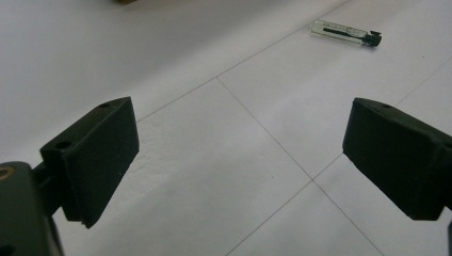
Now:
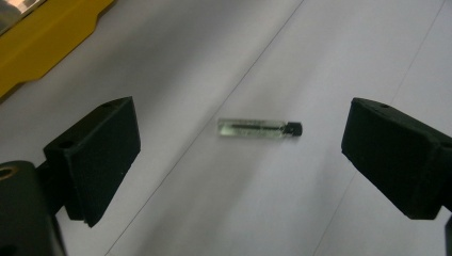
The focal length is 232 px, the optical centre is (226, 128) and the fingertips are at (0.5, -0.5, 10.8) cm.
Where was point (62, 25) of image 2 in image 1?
out of view
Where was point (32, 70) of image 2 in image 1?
out of view
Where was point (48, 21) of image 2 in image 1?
out of view
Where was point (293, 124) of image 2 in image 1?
[374, 35]
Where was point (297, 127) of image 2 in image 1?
[378, 37]
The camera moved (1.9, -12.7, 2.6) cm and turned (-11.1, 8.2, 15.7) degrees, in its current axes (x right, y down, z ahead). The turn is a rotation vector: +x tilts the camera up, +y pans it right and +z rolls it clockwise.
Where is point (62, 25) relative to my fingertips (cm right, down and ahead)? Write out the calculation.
Match in image 1: out of view, so can't triangulate
Depth ≈ 14.1 cm
Right of the camera = (x - centre x) * depth / focal length = (62 - 226) * 14.1 / 232 = -10.0 cm
Down from the camera = (y - centre y) * depth / focal length = (25 - 128) * 14.1 / 232 = -6.3 cm
From the fingertips = (right, down, depth) - fingertips = (-10.0, -6.3, 14.1) - (0.5, -0.5, 10.8) = (-10.5, -5.8, 3.3) cm
If I closed now, would that point be between the fingertips? no
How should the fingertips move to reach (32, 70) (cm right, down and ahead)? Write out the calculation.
Match in image 1: out of view, so can't triangulate
Depth ≈ 14.2 cm
Right of the camera = (x - centre x) * depth / focal length = (32 - 226) * 14.2 / 232 = -11.9 cm
Down from the camera = (y - centre y) * depth / focal length = (70 - 128) * 14.2 / 232 = -3.5 cm
From the fingertips = (right, down, depth) - fingertips = (-11.9, -3.5, 14.2) - (0.5, -0.5, 10.8) = (-12.4, -3.0, 3.4) cm
If I closed now, would that point be between the fingertips? no
